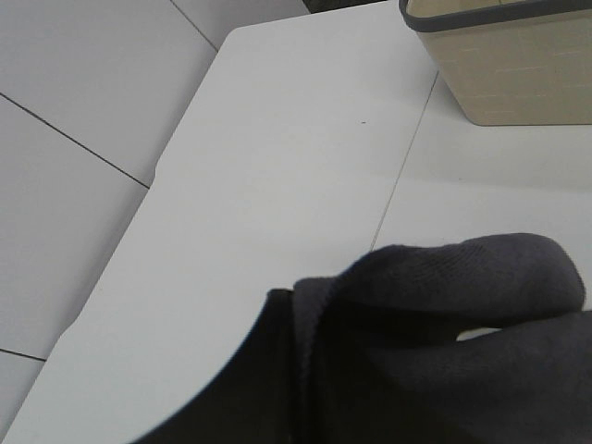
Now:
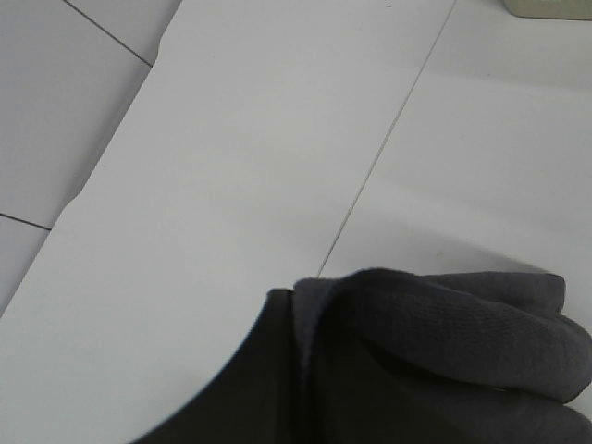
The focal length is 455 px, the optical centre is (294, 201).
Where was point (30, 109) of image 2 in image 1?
[31, 240]
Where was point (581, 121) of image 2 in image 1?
[552, 217]
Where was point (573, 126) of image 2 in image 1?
[546, 221]
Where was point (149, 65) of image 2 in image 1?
[146, 187]
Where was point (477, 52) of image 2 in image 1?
[447, 159]
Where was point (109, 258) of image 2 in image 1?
[106, 386]
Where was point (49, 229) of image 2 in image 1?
[44, 360]
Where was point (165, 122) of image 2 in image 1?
[161, 241]
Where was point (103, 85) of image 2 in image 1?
[101, 210]
